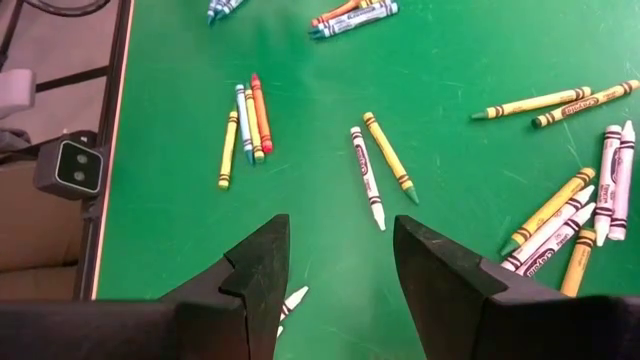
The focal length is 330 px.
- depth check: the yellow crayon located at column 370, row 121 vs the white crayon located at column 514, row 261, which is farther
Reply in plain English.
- The yellow crayon lies farther out.
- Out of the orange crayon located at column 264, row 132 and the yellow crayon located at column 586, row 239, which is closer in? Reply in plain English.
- The yellow crayon is closer.
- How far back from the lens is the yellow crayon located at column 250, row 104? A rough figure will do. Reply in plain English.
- Close to 32 cm.
